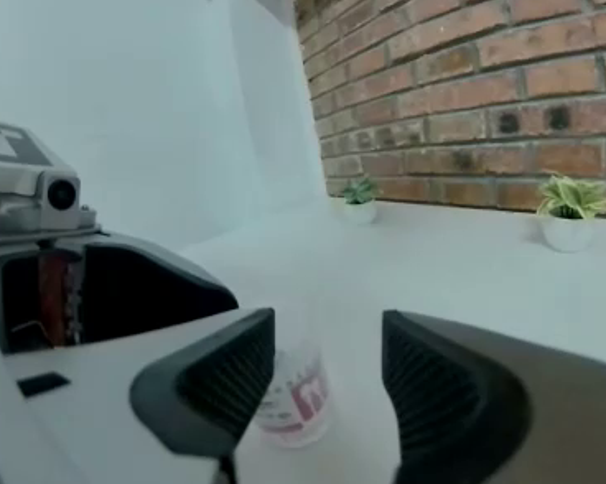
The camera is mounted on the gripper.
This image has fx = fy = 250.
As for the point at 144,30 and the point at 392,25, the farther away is the point at 144,30.
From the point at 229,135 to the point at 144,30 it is 0.413 m.
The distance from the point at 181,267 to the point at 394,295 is 0.202 m.
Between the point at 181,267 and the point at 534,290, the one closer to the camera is the point at 181,267.
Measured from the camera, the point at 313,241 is 0.431 m away.
